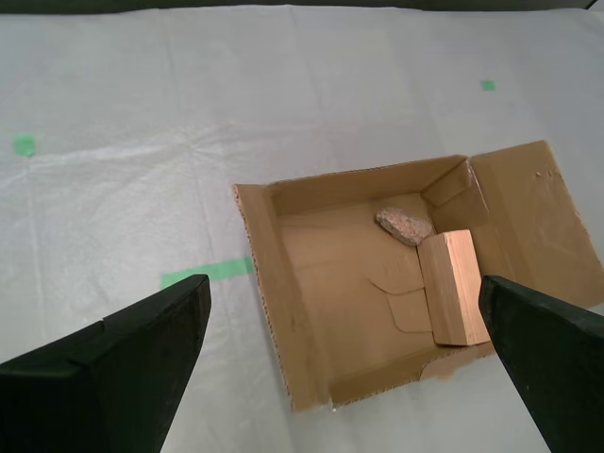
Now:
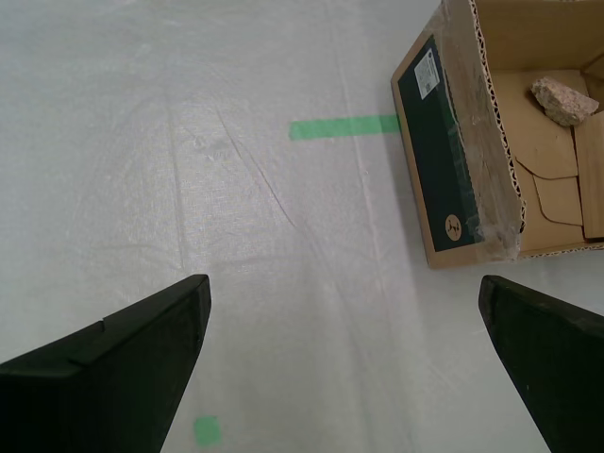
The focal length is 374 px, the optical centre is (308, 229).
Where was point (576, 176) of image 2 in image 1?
[423, 288]
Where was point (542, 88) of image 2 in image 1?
[383, 219]
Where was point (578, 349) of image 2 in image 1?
on the gripper
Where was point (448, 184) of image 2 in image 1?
hidden
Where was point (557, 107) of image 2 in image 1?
[398, 233]
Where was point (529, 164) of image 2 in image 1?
[382, 283]
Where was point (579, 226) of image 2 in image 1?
[430, 332]
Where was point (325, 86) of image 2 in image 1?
[193, 237]
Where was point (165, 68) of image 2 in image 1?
[40, 241]
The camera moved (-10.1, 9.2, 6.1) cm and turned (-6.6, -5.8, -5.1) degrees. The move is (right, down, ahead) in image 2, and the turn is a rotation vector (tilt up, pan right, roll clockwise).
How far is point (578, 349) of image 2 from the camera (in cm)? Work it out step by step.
Match in image 1: it moves with the camera, so can't triangulate
Depth by eye ≈ 7.1 cm
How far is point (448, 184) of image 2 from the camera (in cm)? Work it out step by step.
Match in image 1: hidden, so can't triangulate
Depth by eye ≈ 29.5 cm
